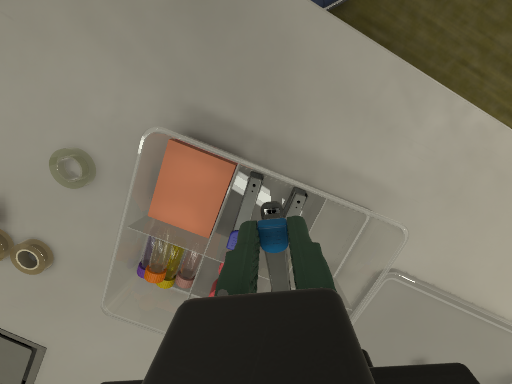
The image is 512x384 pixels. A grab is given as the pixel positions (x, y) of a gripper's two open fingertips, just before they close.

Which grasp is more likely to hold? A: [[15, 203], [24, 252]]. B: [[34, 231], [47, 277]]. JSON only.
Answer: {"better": "B", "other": "finger_hits_object"}

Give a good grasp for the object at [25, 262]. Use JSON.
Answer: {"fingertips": [[21, 238], [49, 269]]}

